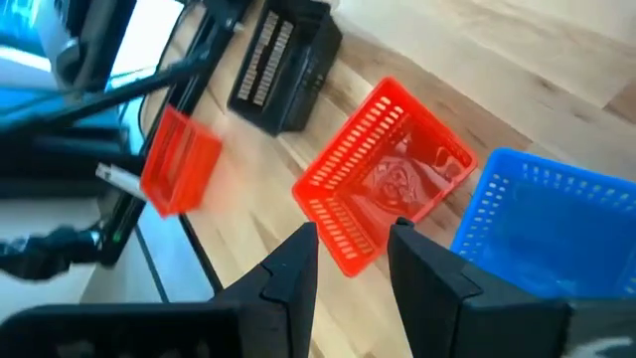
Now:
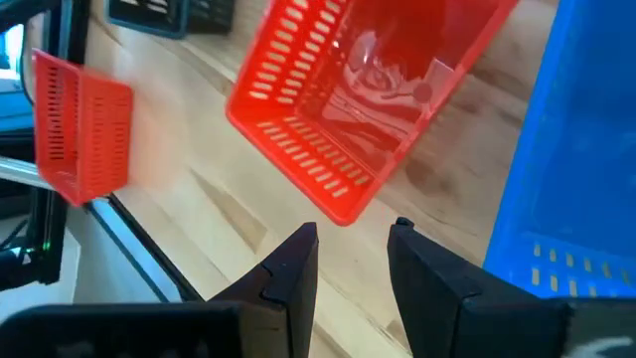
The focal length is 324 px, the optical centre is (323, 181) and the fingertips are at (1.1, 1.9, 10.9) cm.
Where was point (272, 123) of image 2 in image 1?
[318, 201]
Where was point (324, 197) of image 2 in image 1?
[341, 256]
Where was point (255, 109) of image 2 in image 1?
[310, 190]
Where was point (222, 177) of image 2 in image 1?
[273, 224]
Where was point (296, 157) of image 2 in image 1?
[328, 227]
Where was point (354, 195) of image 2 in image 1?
[360, 259]
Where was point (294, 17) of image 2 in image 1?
[350, 140]
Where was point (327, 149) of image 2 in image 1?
[349, 225]
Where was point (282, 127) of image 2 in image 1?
[323, 204]
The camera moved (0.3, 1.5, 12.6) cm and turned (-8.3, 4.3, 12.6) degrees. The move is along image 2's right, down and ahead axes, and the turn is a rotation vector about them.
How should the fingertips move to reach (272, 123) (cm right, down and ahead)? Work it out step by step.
Match in image 1: (318, 201)
Lens distortion: small
Corrected for the turn = (318, 201) rotated by (8.3, -4.3, -12.6) degrees = (293, 158)
Disparity in y = 158 - 123 = 35 px
Pixels from centre = 158 - 181 = -23 px
Depth = (focal length * move down - pixels from centre * move ahead) / disparity = (324 * 1.5 - (-23) * 12.6) / 35 = (486 - (-289.8)) / 35 = 775.8 / 35 = 22.2 cm
Right of the camera = (x - centre x) * depth / focal length = (272 - 323) * 22.2 / 324 = -3.5 cm
Down from the camera = (y - centre y) * depth / focal length = (123 - 181) * 22.2 / 324 = -4.0 cm
From the fingertips = (right, down, depth) - fingertips = (-3.5, -4.0, 22.2) - (1.1, 1.9, 10.9) = (-4.6, -5.9, 11.3) cm
Would the fingertips close on that exact spot? no
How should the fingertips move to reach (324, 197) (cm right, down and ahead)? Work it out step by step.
Match in image 1: (341, 256)
Lens distortion: small
Corrected for the turn = (341, 256) rotated by (8.3, -4.3, -12.6) degrees = (327, 205)
Disparity in y = 205 - 197 = 8 px, too small to triangulate
Depth by eye ~ 18.4 cm
Right of the camera = (x - centre x) * depth / focal length = (324 - 323) * 18.4 / 324 = 0.1 cm
Down from the camera = (y - centre y) * depth / focal length = (197 - 181) * 18.4 / 324 = 0.9 cm
From the fingertips = (right, down, depth) - fingertips = (0.1, 0.9, 18.4) - (1.1, 1.9, 10.9) = (-1.0, -1.0, 7.5) cm
Would the fingertips close on that exact spot? no
